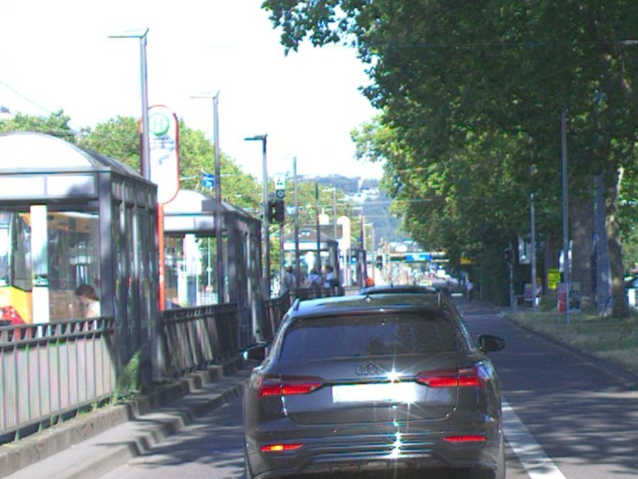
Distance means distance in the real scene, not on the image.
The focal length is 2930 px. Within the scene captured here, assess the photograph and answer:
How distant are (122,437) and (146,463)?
2.34 m

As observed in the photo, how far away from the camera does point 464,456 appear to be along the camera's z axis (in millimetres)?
19875

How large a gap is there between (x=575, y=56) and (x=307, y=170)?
25.6 feet

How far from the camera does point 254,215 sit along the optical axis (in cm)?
5288

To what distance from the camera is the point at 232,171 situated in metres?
51.9

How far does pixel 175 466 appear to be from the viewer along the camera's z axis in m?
26.4

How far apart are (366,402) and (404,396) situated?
32 centimetres

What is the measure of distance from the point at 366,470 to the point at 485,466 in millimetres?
833

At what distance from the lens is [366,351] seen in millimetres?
19965

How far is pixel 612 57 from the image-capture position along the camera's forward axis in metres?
75.4

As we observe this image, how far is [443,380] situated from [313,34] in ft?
82.9

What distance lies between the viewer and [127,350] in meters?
30.8

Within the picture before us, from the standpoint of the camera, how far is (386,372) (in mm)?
19847

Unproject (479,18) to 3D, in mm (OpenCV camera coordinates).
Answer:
(3476, -4751, 63605)

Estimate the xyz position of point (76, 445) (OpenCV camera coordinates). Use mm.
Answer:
(-2117, 1782, 25685)

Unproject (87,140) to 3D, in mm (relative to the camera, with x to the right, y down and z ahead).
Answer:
(-2525, -1071, 32227)

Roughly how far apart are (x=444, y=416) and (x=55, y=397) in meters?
6.50

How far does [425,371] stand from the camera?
779 inches
